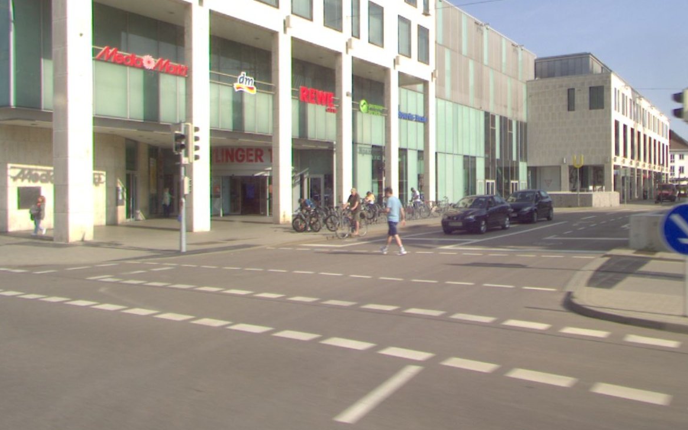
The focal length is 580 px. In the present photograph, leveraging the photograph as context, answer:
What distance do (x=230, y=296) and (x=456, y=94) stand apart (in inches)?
1794

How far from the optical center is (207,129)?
83.8 feet

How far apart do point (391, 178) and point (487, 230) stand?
14.2m

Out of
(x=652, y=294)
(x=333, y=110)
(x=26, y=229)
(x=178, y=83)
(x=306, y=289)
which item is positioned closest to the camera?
(x=652, y=294)

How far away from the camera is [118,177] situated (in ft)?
97.4

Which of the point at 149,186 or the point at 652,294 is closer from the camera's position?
the point at 652,294

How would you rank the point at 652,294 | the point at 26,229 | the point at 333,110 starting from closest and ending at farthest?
1. the point at 652,294
2. the point at 26,229
3. the point at 333,110

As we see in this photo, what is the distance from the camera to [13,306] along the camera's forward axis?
29.7 ft

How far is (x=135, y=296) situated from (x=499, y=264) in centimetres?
724

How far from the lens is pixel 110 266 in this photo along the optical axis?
570 inches

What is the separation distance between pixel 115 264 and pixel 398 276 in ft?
24.8

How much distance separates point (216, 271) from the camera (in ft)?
41.7

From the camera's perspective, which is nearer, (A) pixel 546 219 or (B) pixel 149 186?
(A) pixel 546 219

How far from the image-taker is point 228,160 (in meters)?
36.2

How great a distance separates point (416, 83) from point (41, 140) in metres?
24.2

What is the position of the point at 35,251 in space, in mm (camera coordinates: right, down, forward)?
(-8954, 991, 18423)

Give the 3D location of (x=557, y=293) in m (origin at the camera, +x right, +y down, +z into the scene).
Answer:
(3.26, 1.16, 8.60)

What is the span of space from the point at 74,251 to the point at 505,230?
50.2 feet

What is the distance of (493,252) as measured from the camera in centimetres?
1510

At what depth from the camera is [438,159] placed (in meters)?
49.2

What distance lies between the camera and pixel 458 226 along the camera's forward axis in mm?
21292

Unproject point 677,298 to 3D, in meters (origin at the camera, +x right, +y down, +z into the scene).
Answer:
(4.68, 1.14, 7.72)
